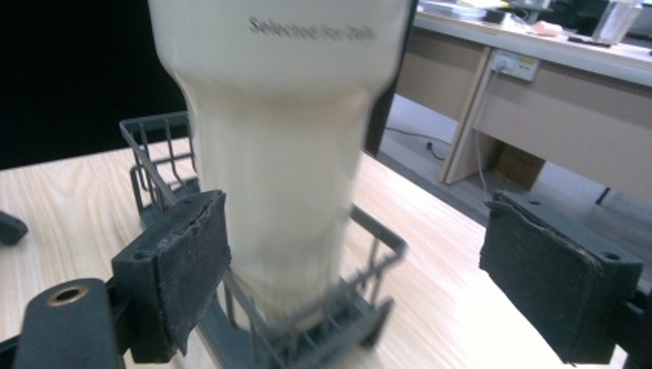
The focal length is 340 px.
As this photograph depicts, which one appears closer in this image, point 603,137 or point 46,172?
point 46,172

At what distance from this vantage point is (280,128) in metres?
0.12

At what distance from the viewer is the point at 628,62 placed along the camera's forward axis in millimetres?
1102

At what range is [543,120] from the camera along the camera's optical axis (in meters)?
1.36

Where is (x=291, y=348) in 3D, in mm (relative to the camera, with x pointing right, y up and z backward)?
(-16, -79, -161)

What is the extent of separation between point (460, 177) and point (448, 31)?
2.483 ft

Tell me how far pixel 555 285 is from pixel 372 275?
0.10 m

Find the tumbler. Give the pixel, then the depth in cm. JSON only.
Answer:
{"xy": [285, 154], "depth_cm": 13.0}

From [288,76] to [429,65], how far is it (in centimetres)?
172.0

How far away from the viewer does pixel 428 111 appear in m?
2.68

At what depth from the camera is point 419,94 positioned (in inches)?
68.94

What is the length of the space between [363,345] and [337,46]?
0.696 ft

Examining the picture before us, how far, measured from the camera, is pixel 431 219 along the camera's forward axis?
1.241 ft

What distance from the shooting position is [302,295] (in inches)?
6.97

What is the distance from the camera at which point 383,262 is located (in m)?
0.17

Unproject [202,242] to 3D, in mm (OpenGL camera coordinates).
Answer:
(-30, -14, -81)

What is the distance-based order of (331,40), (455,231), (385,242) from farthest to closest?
1. (455,231)
2. (385,242)
3. (331,40)

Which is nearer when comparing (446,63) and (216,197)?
(216,197)
